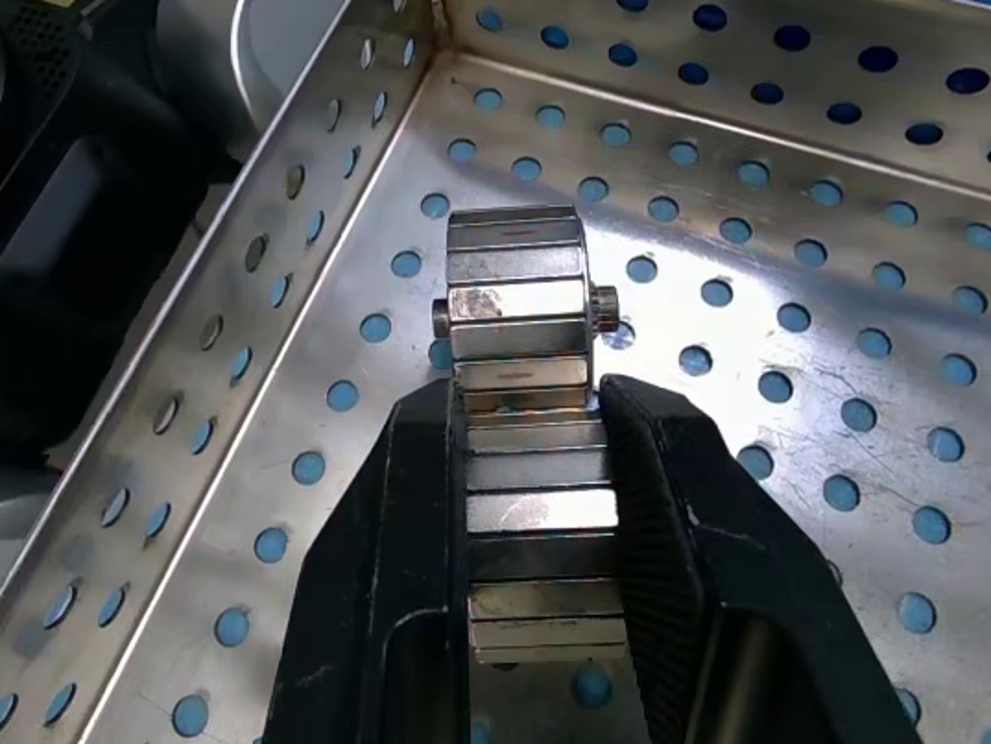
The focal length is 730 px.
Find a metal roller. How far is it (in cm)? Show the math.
Pixel: (519, 290)
Edge pixels: (520, 206), (542, 660)
Apparent size = sqrt((542 - 520)^2 + (660 - 206)^2) = 455 px
Physical size ≈ 6.0 cm
Distance from the camera = focal length * physical size / apparent size = 730 * 6.0 / 455 = 9.6 cm
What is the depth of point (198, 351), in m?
0.123
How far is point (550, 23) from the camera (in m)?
0.147
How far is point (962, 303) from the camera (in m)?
0.134
